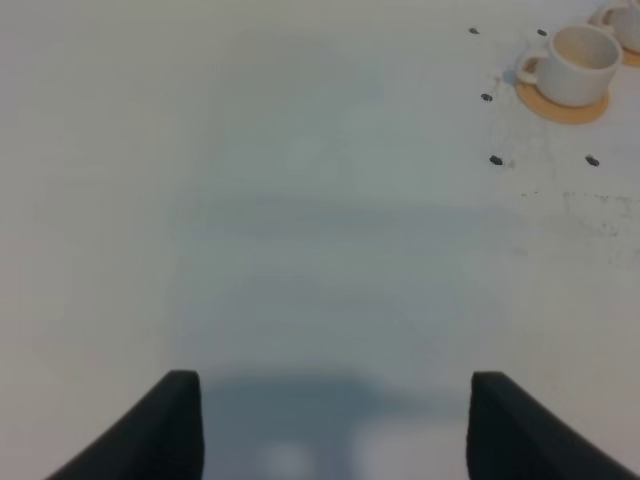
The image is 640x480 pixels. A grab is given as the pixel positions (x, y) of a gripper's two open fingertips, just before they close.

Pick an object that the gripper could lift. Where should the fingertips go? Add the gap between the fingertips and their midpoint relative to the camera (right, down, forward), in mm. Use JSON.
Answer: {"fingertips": [[523, 49], [624, 92]], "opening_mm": 69, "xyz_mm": [167, -97, 328]}

